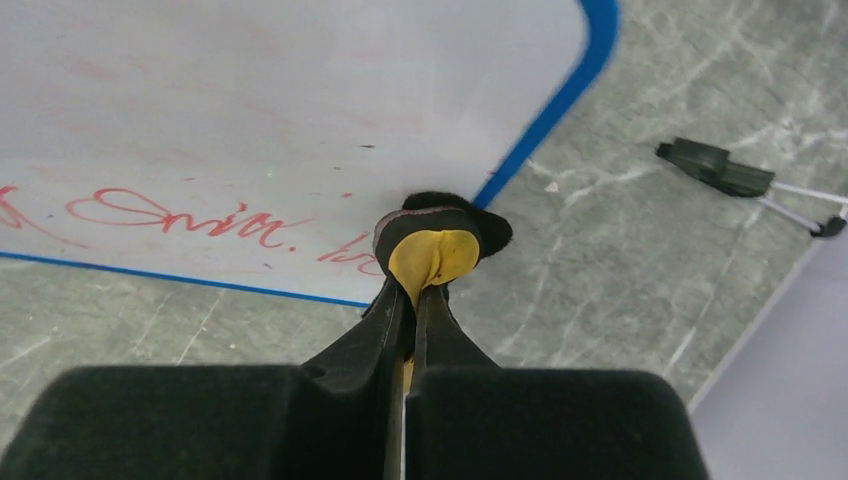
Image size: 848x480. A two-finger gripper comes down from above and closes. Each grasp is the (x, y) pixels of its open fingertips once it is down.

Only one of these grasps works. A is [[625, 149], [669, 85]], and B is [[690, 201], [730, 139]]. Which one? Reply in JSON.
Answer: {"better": "B", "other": "misses"}

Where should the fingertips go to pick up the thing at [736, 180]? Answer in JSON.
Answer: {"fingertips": [[695, 193], [718, 144]]}

